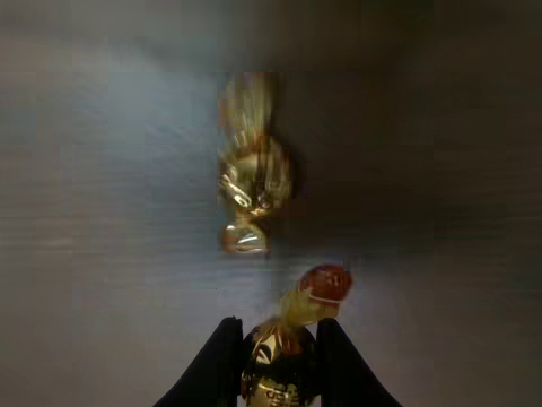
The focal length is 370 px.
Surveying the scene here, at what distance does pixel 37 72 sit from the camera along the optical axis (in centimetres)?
11.3

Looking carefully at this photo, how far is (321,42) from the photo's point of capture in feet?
0.347

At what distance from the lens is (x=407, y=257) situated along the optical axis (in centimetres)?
12.7

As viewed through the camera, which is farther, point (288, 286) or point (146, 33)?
point (288, 286)

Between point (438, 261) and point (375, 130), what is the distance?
2.05 inches

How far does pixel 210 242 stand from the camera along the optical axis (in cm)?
12.9

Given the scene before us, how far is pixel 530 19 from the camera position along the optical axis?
0.330 ft

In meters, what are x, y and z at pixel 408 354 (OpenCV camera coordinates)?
(0.054, 0.059, 0.141)

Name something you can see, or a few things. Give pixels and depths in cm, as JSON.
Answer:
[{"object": "held candy", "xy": [274, 361], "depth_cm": 7.8}]

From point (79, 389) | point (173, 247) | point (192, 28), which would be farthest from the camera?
point (79, 389)

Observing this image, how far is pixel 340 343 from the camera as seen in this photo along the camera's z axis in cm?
7.9

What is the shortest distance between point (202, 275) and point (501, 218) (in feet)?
0.344

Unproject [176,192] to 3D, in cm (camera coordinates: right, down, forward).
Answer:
(-3.1, -0.4, 12.4)

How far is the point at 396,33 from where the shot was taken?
10.4 cm

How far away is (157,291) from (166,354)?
29 mm

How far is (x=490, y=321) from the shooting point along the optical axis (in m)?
0.134

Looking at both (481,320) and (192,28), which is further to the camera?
(481,320)

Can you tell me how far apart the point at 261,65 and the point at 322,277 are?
7.3 centimetres
